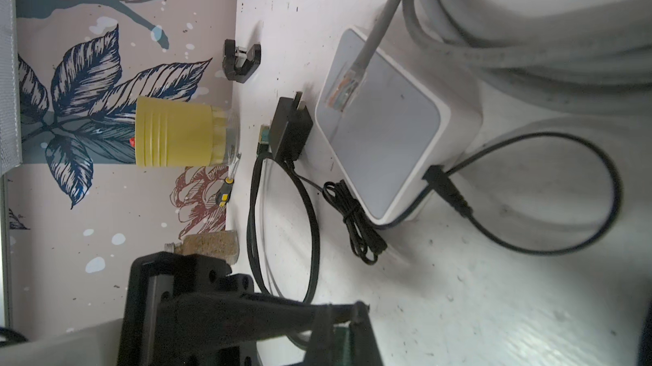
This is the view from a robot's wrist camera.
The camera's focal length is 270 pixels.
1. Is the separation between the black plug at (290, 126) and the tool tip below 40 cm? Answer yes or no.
Yes.
